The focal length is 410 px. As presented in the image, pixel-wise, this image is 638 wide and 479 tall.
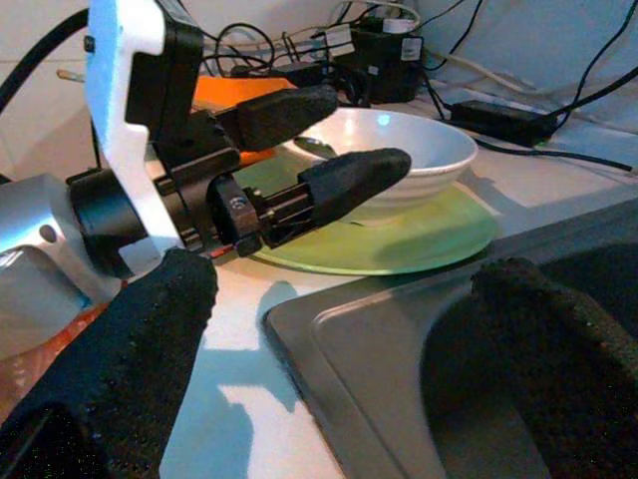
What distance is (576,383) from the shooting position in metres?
0.070

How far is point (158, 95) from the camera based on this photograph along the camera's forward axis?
12.9cm

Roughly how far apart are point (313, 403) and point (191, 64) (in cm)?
15.5

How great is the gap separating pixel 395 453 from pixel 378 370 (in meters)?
0.045

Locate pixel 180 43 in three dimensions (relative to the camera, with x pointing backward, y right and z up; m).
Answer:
(-0.122, -0.042, 0.059)

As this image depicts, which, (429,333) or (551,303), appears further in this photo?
(429,333)

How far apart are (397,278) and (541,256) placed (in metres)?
0.128

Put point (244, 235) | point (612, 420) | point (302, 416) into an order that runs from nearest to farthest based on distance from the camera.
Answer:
point (612, 420)
point (244, 235)
point (302, 416)

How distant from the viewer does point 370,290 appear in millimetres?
265

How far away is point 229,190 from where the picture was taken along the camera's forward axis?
0.164 m

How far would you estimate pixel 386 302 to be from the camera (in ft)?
0.844

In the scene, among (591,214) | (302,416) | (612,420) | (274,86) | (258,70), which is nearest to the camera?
(612,420)

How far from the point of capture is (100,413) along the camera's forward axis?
0.055m

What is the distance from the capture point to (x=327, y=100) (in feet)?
0.720

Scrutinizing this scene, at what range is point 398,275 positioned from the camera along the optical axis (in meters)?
0.278

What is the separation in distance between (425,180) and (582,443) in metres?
0.211

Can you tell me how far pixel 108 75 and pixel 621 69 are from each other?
53.0cm

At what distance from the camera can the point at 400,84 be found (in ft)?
2.251

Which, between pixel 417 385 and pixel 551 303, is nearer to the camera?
pixel 551 303

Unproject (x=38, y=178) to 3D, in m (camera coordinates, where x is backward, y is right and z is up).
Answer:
(-0.157, -0.110, 0.023)

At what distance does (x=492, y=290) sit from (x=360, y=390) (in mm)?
128

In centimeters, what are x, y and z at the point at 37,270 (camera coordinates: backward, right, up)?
(-14.5, -10.2, -1.2)

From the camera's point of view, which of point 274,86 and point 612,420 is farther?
point 274,86
